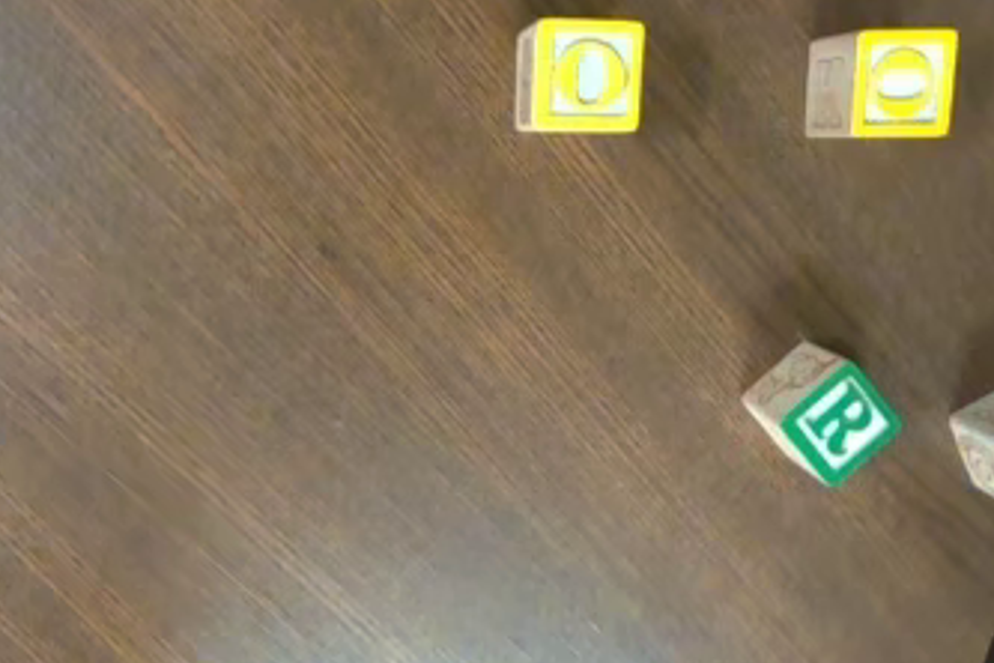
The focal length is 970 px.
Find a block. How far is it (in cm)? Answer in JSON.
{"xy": [577, 52], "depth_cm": 26.9}
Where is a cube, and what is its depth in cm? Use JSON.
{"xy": [885, 73], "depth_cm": 27.8}
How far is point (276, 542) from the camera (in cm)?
32.5
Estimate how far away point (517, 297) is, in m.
0.314
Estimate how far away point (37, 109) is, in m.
0.288
